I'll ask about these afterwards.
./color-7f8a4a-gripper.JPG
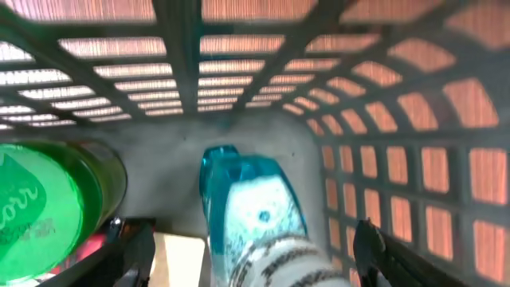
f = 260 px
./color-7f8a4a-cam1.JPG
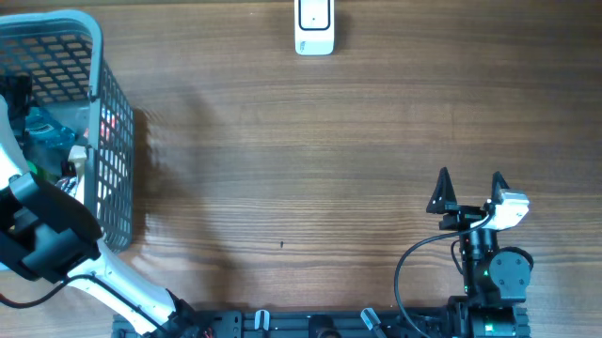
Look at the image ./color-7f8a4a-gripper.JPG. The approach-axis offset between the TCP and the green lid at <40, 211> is 2.2 cm.
